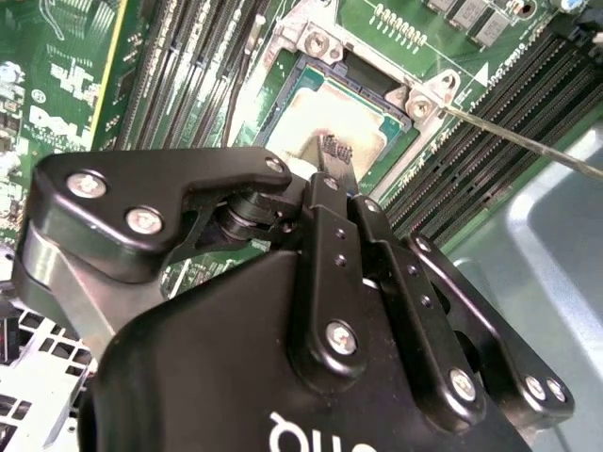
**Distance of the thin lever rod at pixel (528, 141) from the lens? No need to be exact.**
About 11 cm.

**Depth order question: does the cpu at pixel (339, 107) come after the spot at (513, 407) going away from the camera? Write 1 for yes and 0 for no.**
1

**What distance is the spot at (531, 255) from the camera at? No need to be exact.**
About 16 cm.

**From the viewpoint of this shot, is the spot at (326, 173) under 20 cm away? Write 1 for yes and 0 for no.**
1

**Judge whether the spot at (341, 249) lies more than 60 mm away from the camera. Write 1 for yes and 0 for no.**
1

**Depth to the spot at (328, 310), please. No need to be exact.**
About 7 cm.

